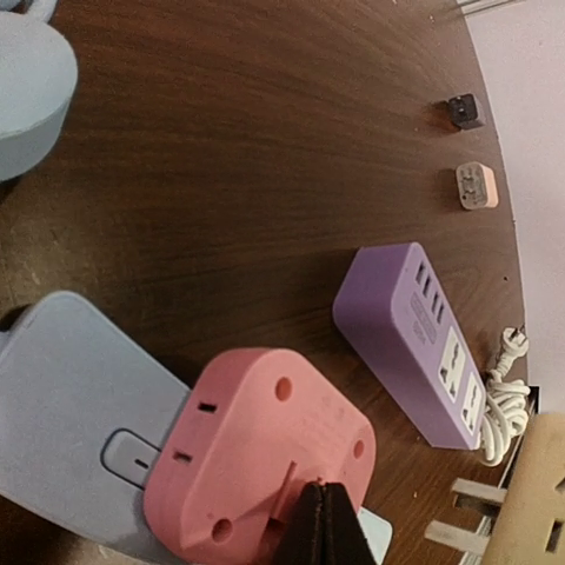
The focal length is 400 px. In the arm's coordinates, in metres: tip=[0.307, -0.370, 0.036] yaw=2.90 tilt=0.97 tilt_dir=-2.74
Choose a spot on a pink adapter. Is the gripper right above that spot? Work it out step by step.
Pink adapter: pixel (261, 459)
Where the gripper would land: (214, 456)
Gap right in the picture ~ -0.017 m (measured parallel to the ground, though from here the point appears right of the landing spot)
Gap up in the picture ~ 0.014 m
Picture right, in the arm's axes = (cos(yaw), sin(yaw)) = (cos(2.90), sin(2.90)) = (-0.971, 0.239)
Picture up, in the arm's axes = (-sin(yaw), cos(yaw)) = (-0.239, -0.971)
Move = gap right * picture right + gap up * picture up = -0.017 * (-0.971, 0.239) + 0.014 * (-0.239, -0.971) = (0.013, -0.018) m
Goal = tip + move = (0.307, -0.370) + (0.013, -0.018) = (0.320, -0.388) m
Length of the move = sqrt(0.013**2 + (-0.018)**2) = 0.022 m
Lined up (within 0.02 m)? 0.022 >= 0.02, so no
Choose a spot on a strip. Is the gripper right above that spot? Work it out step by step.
Strip: pixel (51, 411)
Where the gripper would land: (214, 456)
Gap right in the picture ~ -0.059 m
Gap up in the picture ~ 0.027 m
Picture right, in the arm's axes = (cos(yaw), sin(yaw)) = (cos(2.90), sin(2.90)) = (-0.971, 0.239)
Picture up, in the arm's axes = (-sin(yaw), cos(yaw)) = (-0.239, -0.971)
Move = gap right * picture right + gap up * picture up = -0.059 * (-0.971, 0.239) + 0.027 * (-0.239, -0.971) = (0.051, -0.040) m
Goal = tip + move = (0.307, -0.370) + (0.051, -0.040) = (0.358, -0.410) m
Length of the move = sqrt(0.051**2 + (-0.040)**2) = 0.065 m
Lined up (within 0.02 m)? 0.065 >= 0.02, so no
